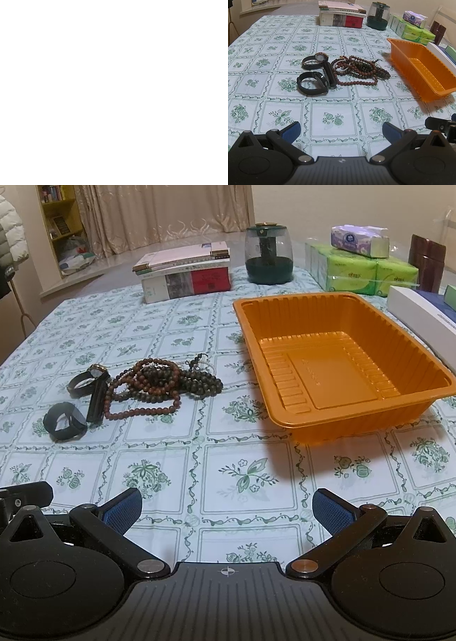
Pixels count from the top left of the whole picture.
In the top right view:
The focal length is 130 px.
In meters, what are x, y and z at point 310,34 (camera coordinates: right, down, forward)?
(-0.125, -0.233, 0.457)

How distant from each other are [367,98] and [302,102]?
0.139 meters

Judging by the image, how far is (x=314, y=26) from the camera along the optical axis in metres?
0.536

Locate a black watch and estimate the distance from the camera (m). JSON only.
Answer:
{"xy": [313, 83], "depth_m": 0.281}

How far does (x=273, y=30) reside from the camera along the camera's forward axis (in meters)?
0.462

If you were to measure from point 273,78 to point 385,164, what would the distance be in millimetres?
295

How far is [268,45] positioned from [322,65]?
0.243 metres

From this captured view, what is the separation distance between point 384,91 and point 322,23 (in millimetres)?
461

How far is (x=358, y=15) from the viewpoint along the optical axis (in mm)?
528

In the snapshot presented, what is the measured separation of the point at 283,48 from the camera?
36.6 centimetres

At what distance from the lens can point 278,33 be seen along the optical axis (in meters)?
0.443

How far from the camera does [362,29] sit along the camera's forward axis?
582 millimetres

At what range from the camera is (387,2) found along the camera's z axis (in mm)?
1149

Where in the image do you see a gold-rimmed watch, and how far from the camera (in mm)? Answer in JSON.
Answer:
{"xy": [315, 61], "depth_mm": 340}

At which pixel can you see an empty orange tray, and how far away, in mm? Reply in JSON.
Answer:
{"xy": [427, 69], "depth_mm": 408}

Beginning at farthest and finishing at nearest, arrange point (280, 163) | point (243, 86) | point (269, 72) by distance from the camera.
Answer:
point (269, 72) → point (243, 86) → point (280, 163)

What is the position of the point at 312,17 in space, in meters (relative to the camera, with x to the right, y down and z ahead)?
(-0.178, -0.446, 0.634)

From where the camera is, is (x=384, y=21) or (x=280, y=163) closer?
(x=280, y=163)

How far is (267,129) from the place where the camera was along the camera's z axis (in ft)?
0.625

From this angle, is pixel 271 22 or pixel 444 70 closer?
pixel 444 70
